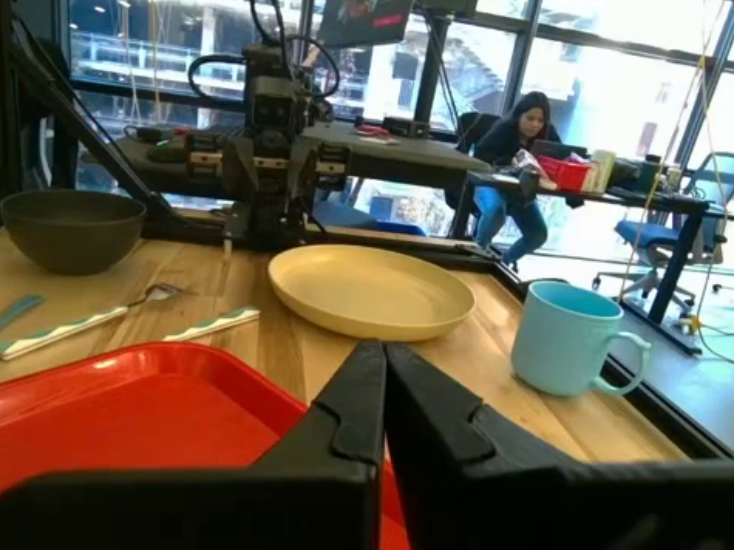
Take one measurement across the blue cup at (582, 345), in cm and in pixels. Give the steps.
True size ≈ 10.3 cm
Edges: (569, 394), (597, 294)
Apparent size = sqrt((597 - 569)^2 + (394 - 294)^2) = 104 px
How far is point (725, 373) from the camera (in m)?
2.626
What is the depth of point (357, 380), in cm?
8.4
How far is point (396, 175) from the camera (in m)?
0.985
